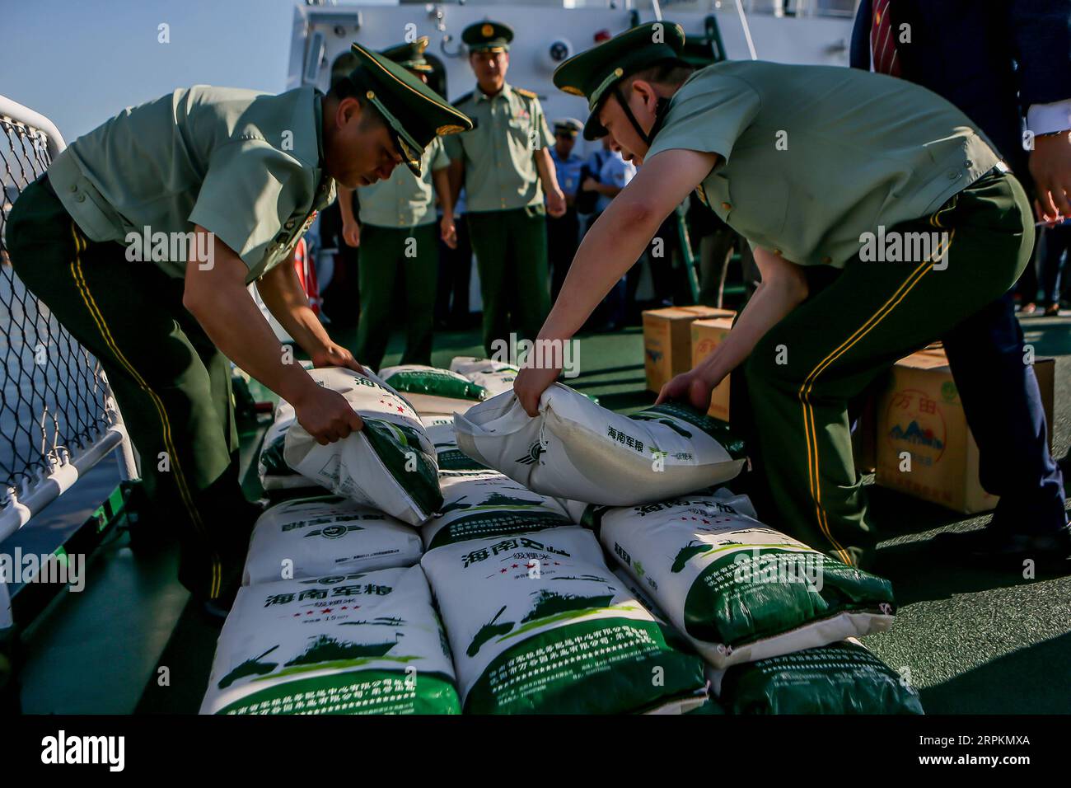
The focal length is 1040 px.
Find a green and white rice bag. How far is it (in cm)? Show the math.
Pixel: (741, 579)
Endpoints: (593, 525), (885, 628)
Size in pixels = sqrt((885 - 593)^2 + (628 - 525)^2) = 310 px
Physical size: about 49.6 cm
Distance from the camera = focal length * physical size / size in pixels = 1040 * 49.6 / 310 = 166.4 cm
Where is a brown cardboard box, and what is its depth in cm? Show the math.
Pixel: (936, 432)
Endpoints: (914, 496), (942, 350)
Size in pixels = sqrt((942 - 914)^2 + (496 - 350)^2) = 149 px
Physical size: about 36.4 cm
Distance from the camera = focal length * physical size / size in pixels = 1040 * 36.4 / 149 = 254.1 cm
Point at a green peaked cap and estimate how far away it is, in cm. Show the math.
Pixel: (405, 105)
Endpoints: (352, 47), (435, 136)
Size in pixels = sqrt((435 - 352)^2 + (136 - 47)^2) = 122 px
Physical size: about 22.5 cm
Distance from the camera = focal length * physical size / size in pixels = 1040 * 22.5 / 122 = 191.8 cm
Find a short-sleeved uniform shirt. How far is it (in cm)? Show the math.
Pixel: (821, 154)
Endpoints: (654, 138), (992, 167)
Size in pixels = sqrt((992 - 654)^2 + (167 - 138)^2) = 339 px
Physical size: about 60.4 cm
Distance from the camera = focal length * physical size / size in pixels = 1040 * 60.4 / 339 = 185.3 cm
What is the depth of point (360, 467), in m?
2.001
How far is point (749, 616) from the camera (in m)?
1.586
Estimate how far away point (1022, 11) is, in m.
1.976
